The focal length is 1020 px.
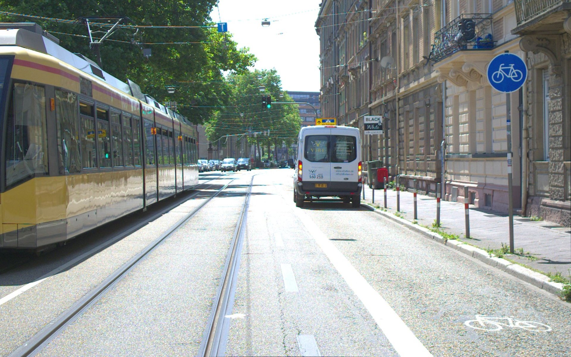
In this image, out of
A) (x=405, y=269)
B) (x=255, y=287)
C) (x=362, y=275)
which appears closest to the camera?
(x=255, y=287)

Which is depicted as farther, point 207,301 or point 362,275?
point 362,275

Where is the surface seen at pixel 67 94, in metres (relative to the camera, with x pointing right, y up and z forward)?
(-3.19, 1.18, 15.09)

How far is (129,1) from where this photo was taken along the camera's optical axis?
52.9 m

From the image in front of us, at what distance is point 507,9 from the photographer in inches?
1039

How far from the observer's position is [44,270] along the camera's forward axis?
1385 cm

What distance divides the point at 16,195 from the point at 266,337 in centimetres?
584

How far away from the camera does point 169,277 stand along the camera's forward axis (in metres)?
13.3

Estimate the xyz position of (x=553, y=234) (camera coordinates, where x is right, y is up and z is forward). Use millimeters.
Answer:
(5034, -1104, 19038)

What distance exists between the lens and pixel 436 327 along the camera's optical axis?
9.40 metres

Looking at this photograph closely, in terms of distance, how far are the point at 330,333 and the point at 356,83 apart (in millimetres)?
61378

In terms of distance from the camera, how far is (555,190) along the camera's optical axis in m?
22.4

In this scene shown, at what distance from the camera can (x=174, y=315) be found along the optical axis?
10.0 m

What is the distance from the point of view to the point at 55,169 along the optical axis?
1468cm

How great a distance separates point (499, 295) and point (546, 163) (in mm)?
11781

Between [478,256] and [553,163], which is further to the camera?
[553,163]

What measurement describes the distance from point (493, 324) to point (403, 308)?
116 centimetres

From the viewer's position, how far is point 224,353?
8.08 metres

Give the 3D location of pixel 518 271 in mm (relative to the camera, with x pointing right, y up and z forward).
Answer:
(3178, -1298, 13769)

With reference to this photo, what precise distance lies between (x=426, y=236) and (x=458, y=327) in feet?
36.7

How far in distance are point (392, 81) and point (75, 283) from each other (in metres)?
38.7

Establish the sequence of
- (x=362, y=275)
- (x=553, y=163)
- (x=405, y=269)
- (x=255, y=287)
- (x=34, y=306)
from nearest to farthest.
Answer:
(x=34, y=306) < (x=255, y=287) < (x=362, y=275) < (x=405, y=269) < (x=553, y=163)

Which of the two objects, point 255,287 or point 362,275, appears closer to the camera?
point 255,287
